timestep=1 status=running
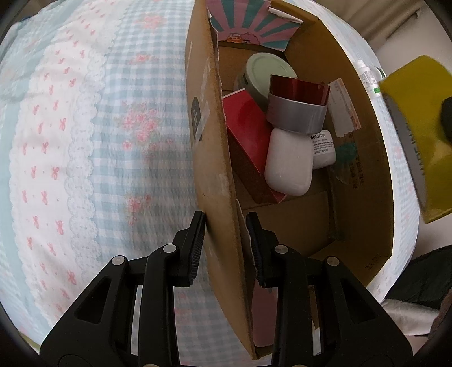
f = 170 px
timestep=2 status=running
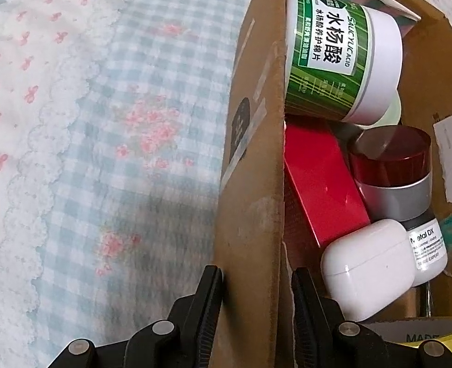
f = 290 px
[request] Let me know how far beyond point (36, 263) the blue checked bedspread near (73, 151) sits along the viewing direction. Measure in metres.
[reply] 0.027 metres
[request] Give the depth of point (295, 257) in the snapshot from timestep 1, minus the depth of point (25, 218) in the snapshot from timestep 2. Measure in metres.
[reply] -0.077 metres
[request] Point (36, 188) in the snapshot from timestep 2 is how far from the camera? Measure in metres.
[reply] 0.153 metres
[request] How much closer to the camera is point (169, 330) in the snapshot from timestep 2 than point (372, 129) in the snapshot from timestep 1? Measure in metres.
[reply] 0.057 metres
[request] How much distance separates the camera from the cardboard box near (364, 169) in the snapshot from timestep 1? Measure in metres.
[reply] 0.142 metres
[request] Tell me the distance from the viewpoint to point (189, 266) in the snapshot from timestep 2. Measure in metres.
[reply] 0.162 metres
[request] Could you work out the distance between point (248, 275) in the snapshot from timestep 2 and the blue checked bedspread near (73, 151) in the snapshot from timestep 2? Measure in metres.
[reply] 0.142 metres
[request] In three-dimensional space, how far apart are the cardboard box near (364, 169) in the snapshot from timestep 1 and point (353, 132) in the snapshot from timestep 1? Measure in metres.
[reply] 0.043 metres
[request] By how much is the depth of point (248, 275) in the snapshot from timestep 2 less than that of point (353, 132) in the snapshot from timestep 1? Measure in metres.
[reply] 0.065 metres
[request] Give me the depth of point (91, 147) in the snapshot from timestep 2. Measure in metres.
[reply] 0.168 metres
